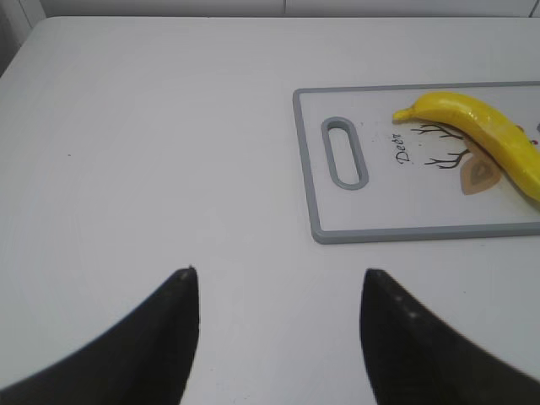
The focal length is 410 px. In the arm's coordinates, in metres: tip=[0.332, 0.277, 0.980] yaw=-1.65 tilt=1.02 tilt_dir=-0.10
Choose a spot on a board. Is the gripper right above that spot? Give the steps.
Board: at (314, 202)
Where the gripper would land: below the picture
Offset right in the picture ≈ 0.047 m
Offset up in the picture ≈ 0.201 m
Picture right, in the arm's axes = (cos(yaw), sin(yaw)) = (cos(-1.65), sin(-1.65)) = (-0.079, -0.997)
Picture up, in the arm's axes = (-sin(yaw), cos(yaw)) = (0.997, -0.079)
Move = offset right × picture right + offset up × picture up = 0.047 × (-0.079, -0.997) + 0.201 × (0.997, -0.079) = (0.197, -0.063) m
Target = tip + move = (0.332, 0.277) + (0.197, -0.063) = (0.529, 0.214) m
Length of the move = √(0.197² + (-0.063)²) = 0.207 m
Lined up (within 0.02 m)? 0.207 ≥ 0.02, so no
